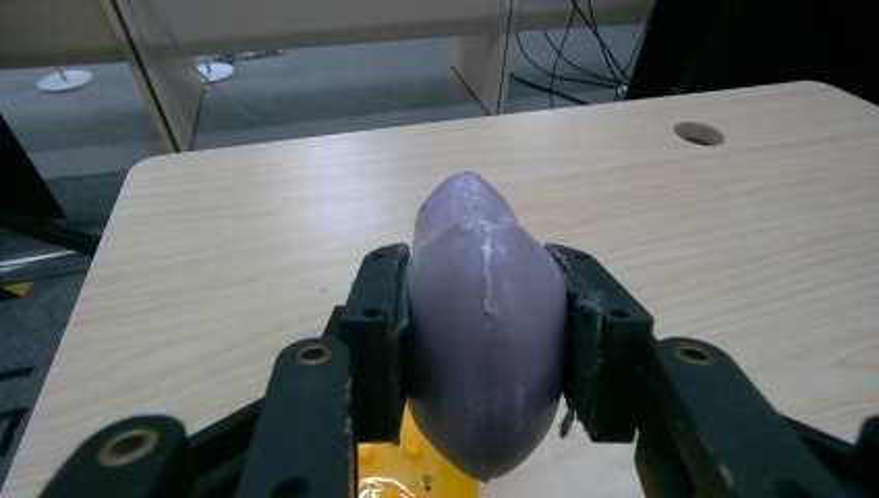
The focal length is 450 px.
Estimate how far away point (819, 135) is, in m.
0.493
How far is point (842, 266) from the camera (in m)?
0.336
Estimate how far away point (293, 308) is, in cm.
28.9
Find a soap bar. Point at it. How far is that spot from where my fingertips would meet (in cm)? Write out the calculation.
Where the fingertips would meet: at (478, 279), depth ~ 11.4 cm
Soap bar: at (484, 345), depth ~ 7.2 cm
Forward = object depth - fingertip depth = 7.2 - 11.4 = -4.2 cm
Right of the fingertips ~ -0.2 cm
Down from the fingertips ~ 0.8 cm
Total distance = sqrt(forward**2 + right**2 + down**2) = sqrt((-4.2)**2 + (-0.2)**2 + 0.8**2) = 4.3 cm
